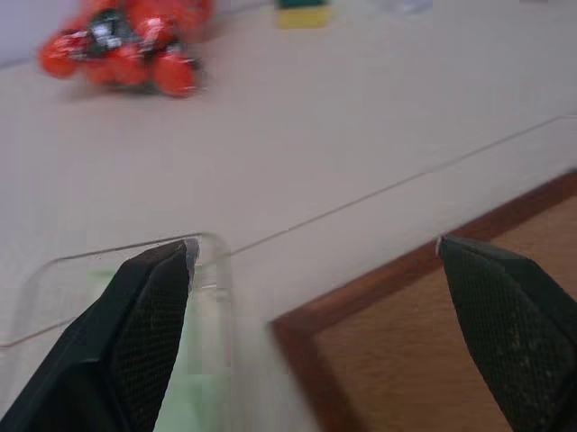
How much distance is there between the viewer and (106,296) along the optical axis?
6.9 cm

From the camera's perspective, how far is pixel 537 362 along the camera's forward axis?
6.3cm

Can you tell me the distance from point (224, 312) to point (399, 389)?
0.360 feet

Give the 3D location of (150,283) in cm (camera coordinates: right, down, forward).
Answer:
(-2.8, 1.3, 7.1)

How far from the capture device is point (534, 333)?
0.064 metres

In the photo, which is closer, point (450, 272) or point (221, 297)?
point (450, 272)

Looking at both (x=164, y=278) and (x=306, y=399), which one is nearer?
(x=164, y=278)

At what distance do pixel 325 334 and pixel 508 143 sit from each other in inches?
9.73

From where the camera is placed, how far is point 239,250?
0.258 meters

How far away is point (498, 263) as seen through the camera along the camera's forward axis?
0.077 m

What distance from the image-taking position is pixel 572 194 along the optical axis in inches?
9.97

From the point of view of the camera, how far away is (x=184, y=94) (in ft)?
1.215

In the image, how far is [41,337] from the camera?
20.6cm

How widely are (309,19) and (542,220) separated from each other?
1.352 feet

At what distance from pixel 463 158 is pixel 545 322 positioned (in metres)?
0.276

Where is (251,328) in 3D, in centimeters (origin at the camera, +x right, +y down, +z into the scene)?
(-2.3, 6.7, 21.6)

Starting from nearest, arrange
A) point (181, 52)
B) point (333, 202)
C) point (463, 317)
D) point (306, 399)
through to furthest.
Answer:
1. point (463, 317)
2. point (306, 399)
3. point (333, 202)
4. point (181, 52)

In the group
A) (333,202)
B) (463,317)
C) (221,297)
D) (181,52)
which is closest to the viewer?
(463,317)

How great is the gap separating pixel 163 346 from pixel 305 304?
0.142 m

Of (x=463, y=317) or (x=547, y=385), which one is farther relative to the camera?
(x=463, y=317)

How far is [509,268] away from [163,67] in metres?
0.366

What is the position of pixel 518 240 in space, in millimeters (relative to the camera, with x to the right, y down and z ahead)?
(152, 14, 232)

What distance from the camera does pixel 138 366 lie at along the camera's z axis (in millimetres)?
65
